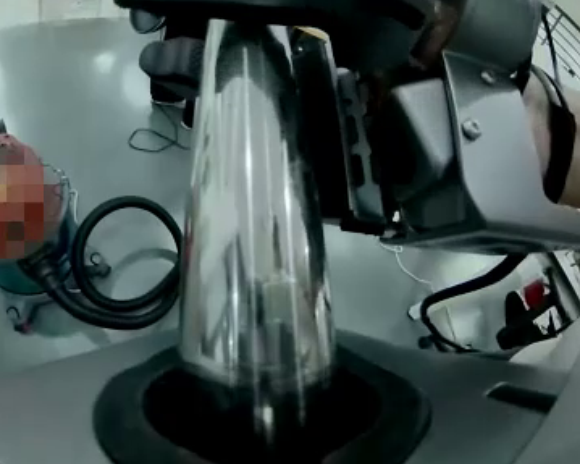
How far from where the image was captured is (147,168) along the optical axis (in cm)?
101.7

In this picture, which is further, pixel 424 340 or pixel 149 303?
pixel 424 340

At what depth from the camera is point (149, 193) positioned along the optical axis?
0.96 metres

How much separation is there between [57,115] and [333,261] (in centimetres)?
173.0

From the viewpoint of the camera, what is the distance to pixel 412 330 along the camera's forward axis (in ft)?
4.20

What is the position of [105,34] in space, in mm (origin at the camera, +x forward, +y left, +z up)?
(1541, 1799, 1960)

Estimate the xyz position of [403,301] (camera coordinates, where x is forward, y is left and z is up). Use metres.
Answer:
(1.366, -0.650, -0.403)

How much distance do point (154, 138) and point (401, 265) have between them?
167.0 cm

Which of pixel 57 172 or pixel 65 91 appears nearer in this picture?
pixel 57 172

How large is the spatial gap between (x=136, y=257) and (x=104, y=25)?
2910 millimetres

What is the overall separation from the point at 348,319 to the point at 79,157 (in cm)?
147.2

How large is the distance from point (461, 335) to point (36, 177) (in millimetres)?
2189

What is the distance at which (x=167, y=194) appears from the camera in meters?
1.00

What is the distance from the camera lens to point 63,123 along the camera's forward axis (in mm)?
888

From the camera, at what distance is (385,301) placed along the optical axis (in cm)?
130.4

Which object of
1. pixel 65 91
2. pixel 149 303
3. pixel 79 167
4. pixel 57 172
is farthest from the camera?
pixel 65 91

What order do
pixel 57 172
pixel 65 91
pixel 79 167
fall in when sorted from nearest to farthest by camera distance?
pixel 57 172 < pixel 79 167 < pixel 65 91

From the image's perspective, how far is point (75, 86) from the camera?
1.04m

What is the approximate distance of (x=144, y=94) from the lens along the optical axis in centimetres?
129.5

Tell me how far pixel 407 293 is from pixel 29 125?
2334 millimetres

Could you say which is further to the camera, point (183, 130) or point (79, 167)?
point (183, 130)

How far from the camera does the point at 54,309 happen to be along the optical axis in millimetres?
551

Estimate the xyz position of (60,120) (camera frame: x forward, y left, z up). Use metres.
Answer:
(0.883, 1.225, 0.578)
